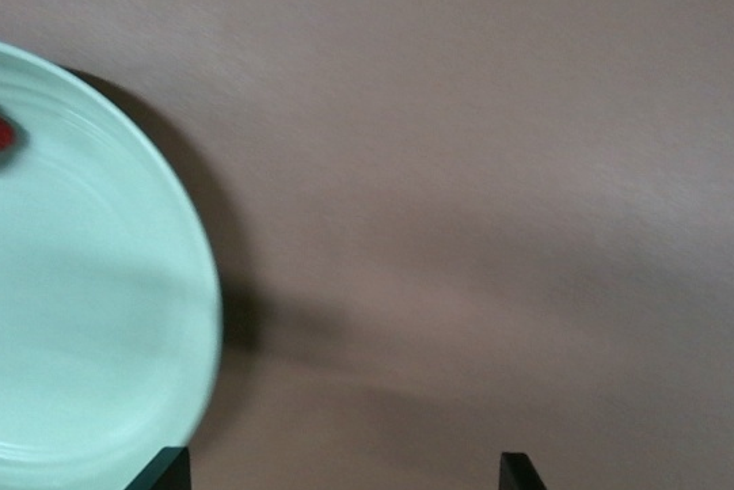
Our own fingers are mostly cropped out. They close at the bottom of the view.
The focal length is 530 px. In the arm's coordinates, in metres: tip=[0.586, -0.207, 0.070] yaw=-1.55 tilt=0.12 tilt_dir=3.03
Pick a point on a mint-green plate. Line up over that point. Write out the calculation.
Mint-green plate: at (80, 300)
Where the gripper would land: (358, 387)
Gap right in the picture ≈ -0.119 m
Gap up in the picture ≈ 0.043 m
Picture right, in the arm's axes = (cos(yaw), sin(yaw)) = (cos(-1.55), sin(-1.55)) = (0.021, -1.000)
Picture up, in the arm's axes = (-sin(yaw), cos(yaw)) = (1.000, 0.021)
Move = gap right × picture right + gap up × picture up = -0.119 × (0.021, -1.000) + 0.043 × (1.000, 0.021) = (0.041, 0.120) m
Goal = tip + move = (0.586, -0.207) + (0.041, 0.120) = (0.627, -0.087) m
Length of the move = √(0.041² + 0.120²) = 0.127 m
Lined up already (within 0.02 m)? 0.127 ≥ 0.02, so no
